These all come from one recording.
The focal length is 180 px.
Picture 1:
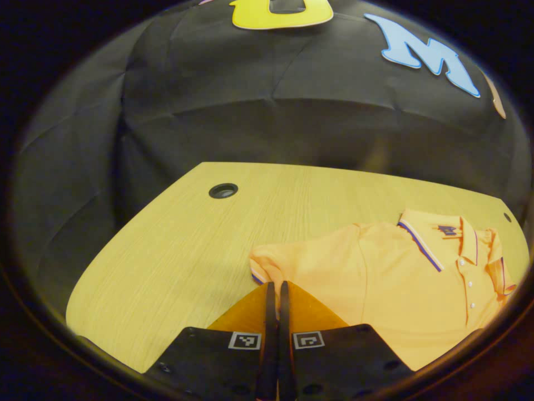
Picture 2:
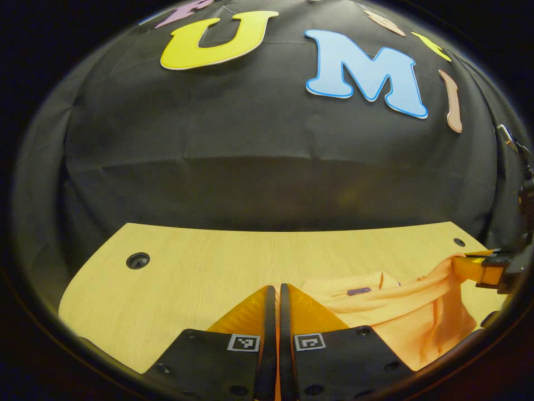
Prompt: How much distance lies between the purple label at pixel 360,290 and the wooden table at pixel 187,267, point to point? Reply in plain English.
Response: They're about 0.296 meters apart.

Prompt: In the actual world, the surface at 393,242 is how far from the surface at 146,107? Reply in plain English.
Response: approx 0.780 meters

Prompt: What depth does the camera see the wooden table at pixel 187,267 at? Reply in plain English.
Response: 0.275 meters, roughly.

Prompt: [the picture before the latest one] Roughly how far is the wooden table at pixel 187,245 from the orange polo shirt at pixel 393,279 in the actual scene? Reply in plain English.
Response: It's about 0.252 meters.

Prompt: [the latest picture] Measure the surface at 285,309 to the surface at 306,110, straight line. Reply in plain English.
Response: It's about 0.450 meters.

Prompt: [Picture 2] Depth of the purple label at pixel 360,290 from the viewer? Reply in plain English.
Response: Roughly 0.221 meters.

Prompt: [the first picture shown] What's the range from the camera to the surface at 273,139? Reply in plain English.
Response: Close to 0.451 meters.

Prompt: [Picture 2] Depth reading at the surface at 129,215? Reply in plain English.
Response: The depth is 0.455 meters.

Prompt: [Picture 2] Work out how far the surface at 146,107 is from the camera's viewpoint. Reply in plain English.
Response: 0.355 meters or so.

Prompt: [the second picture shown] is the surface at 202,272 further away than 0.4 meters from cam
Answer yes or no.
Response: No.

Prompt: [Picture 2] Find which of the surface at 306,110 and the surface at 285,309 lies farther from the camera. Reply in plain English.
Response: The surface at 306,110 is deeper.

